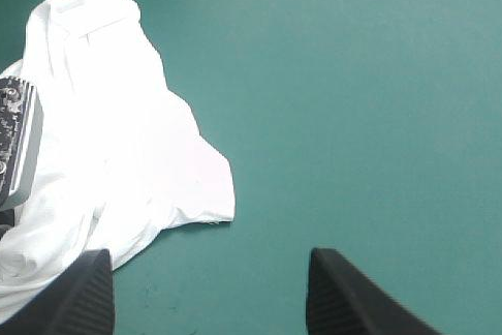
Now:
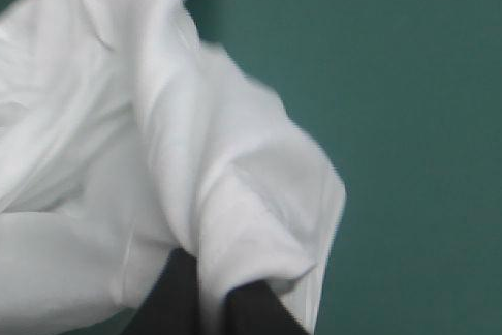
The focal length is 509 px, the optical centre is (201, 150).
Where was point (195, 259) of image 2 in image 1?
on the gripper
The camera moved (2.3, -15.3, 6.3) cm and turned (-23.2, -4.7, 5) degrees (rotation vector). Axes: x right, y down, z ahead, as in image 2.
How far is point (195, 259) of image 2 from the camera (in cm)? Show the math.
Match in image 1: it moves with the camera, so can't triangulate
Depth by eye ≈ 11.0 cm
